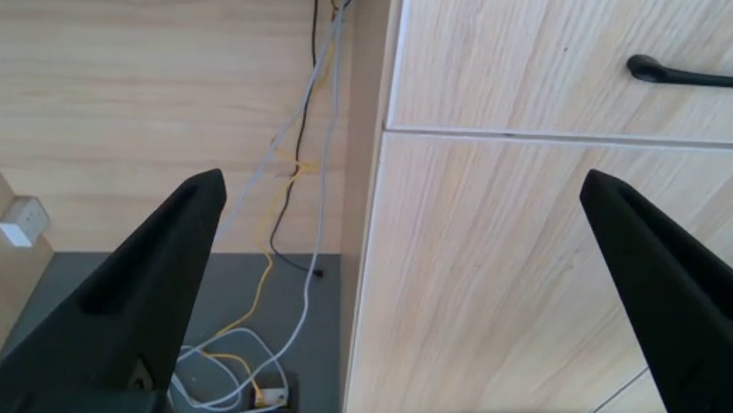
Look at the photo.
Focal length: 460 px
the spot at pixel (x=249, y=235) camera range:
1.18 m
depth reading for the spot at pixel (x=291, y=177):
1.04 m
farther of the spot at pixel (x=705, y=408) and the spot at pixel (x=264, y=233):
the spot at pixel (x=264, y=233)
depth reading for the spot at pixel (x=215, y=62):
0.84 m
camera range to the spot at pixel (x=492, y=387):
0.73 m
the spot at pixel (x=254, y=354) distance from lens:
1.07 m
